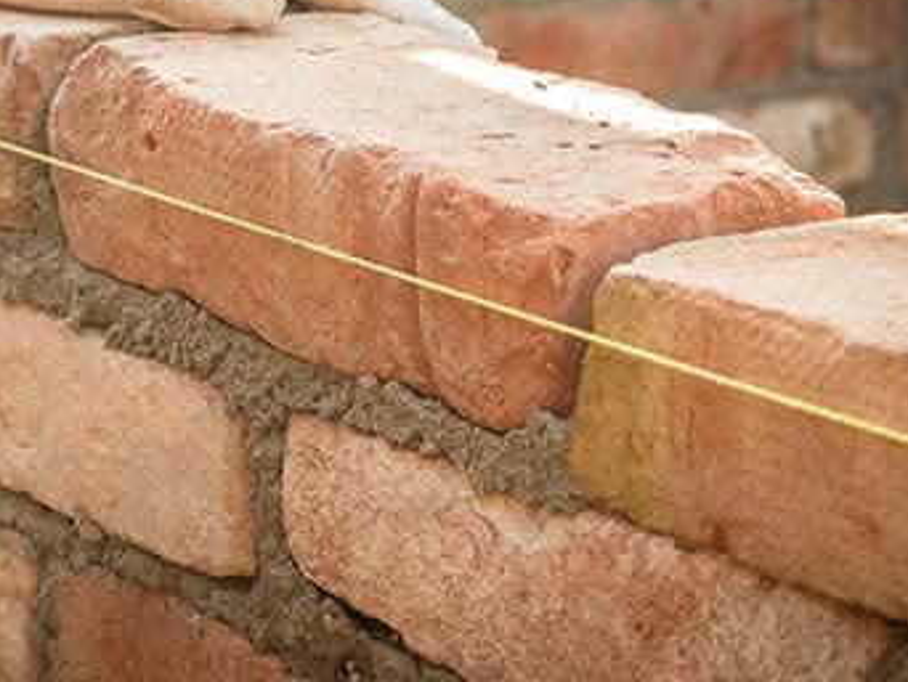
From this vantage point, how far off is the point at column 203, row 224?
119.6 centimeters.

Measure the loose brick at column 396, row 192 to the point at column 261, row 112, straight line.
6.1 centimeters.

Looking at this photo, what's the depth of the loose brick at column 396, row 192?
113.2 centimeters.

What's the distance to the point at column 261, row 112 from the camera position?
118.0 centimeters.

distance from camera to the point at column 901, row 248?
110.1 centimeters.

